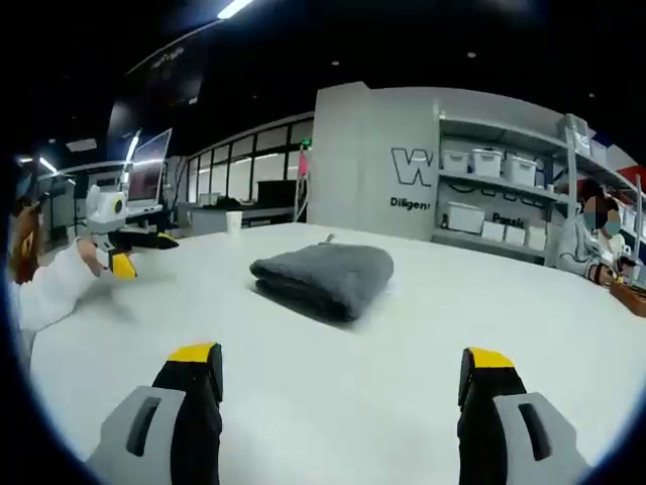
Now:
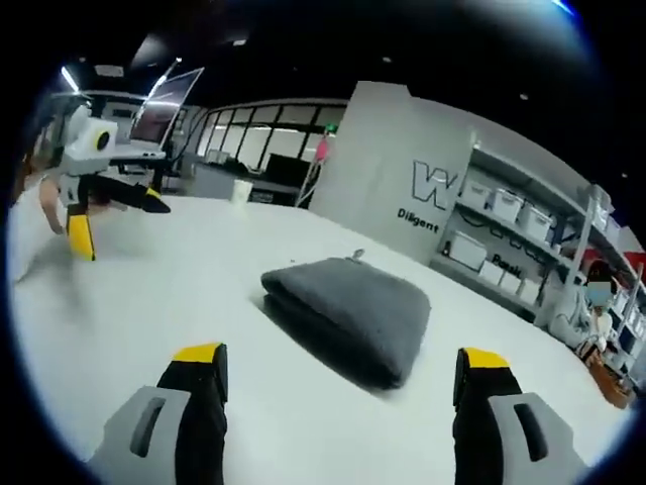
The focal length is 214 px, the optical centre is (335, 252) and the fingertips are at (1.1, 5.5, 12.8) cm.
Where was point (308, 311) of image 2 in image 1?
[287, 281]
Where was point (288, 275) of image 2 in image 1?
[269, 261]
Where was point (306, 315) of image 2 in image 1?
[286, 285]
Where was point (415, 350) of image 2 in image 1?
[376, 289]
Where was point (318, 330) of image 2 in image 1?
[293, 292]
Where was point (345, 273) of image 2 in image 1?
[316, 251]
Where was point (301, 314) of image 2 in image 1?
[282, 285]
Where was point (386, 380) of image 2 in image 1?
[347, 314]
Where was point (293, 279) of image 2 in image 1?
[270, 261]
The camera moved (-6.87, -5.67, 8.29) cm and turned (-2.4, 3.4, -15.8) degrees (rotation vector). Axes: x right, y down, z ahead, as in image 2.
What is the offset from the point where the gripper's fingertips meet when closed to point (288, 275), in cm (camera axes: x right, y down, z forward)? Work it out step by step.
In image 1: (269, 261)
Lens distortion: small
Without the rotation = (269, 261) rotated by (2.4, -3.4, 15.8) degrees = (256, 232)
Disparity in y = 232 - 275 = -43 px
Pixels from centre = 232 - 252 = -20 px
Depth = (focal length * move down - pixels from centre * move ahead) / disparity = (214 * (-5.67) - (-20) * 8.29) / (-43) = (-1213.38 - (-165.8)) / (-43) = -1047.58 / (-43) = 24.4 cm
Right of the camera = (x - centre x) * depth / focal length = (288 - 335) * 24.4 / 214 = -5.4 cm
Down from the camera = (y - centre y) * depth / focal length = (275 - 252) * 24.4 / 214 = 2.6 cm
From the fingertips = (right, down, depth) - fingertips = (-5.4, 2.6, 24.4) - (1.1, 5.5, 12.8) = (-6.5, -2.9, 11.6) cm
Between the fingers? no
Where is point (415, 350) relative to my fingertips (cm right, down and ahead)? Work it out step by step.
In image 1: (376, 289)
Lens distortion: too large to triangulate
Depth ≈ 19.4 cm
Right of the camera ≈ 8.3 cm
Down from the camera ≈ 10.1 cm
From the fingertips = (right, down, depth) - fingertips = (8.3, 10.1, 19.4) - (1.1, 5.5, 12.8) = (7.2, 4.6, 6.6) cm
Between the fingers? no
